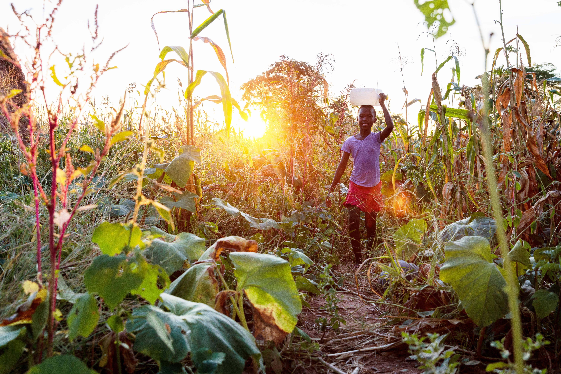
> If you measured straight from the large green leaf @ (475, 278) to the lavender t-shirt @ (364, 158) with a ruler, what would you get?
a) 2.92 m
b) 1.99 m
b
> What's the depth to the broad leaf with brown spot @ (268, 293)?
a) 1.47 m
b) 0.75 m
a
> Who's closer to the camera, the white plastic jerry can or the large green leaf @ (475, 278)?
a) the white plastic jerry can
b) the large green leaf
b
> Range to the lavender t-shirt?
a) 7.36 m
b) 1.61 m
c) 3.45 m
c
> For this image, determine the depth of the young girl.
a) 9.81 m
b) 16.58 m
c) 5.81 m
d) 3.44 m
d
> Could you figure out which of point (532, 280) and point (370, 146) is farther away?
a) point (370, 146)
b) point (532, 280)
a
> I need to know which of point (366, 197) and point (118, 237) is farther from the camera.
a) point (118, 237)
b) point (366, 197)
b
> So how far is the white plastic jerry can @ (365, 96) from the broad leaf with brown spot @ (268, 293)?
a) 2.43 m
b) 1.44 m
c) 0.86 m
a
